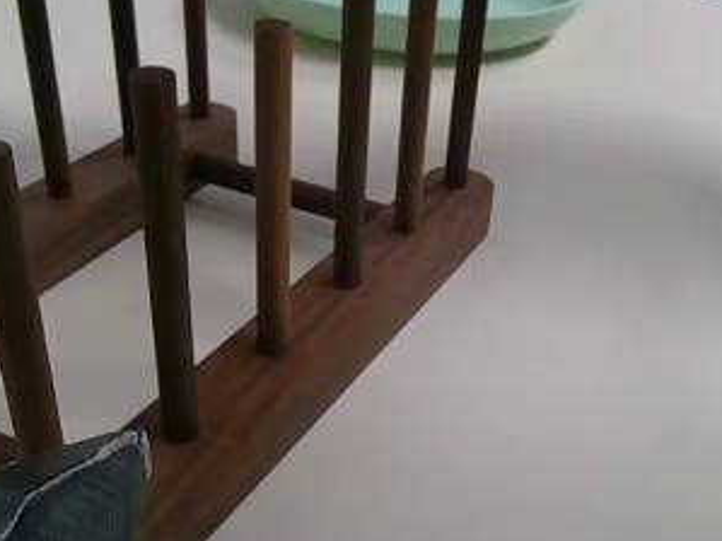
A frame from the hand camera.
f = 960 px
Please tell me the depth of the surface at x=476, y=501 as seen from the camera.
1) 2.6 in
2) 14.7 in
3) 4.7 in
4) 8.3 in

4) 8.3 in

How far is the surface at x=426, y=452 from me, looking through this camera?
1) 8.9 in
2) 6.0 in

1) 8.9 in

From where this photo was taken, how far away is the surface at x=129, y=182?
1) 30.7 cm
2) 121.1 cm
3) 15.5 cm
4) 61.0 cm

1) 30.7 cm

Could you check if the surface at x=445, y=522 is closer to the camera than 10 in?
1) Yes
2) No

1) Yes

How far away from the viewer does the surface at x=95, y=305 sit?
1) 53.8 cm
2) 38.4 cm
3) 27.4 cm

3) 27.4 cm

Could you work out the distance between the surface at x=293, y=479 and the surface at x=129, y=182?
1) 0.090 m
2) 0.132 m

2) 0.132 m

